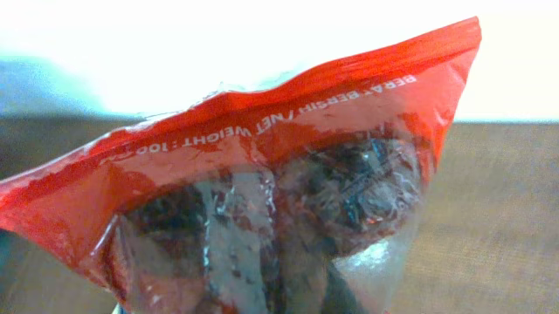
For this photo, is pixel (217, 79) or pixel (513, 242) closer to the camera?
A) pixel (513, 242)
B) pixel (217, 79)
A) pixel (513, 242)

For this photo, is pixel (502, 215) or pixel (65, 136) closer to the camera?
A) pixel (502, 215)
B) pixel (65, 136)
A) pixel (502, 215)

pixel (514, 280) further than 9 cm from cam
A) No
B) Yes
B) Yes

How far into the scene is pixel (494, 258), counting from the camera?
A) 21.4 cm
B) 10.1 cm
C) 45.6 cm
A) 21.4 cm

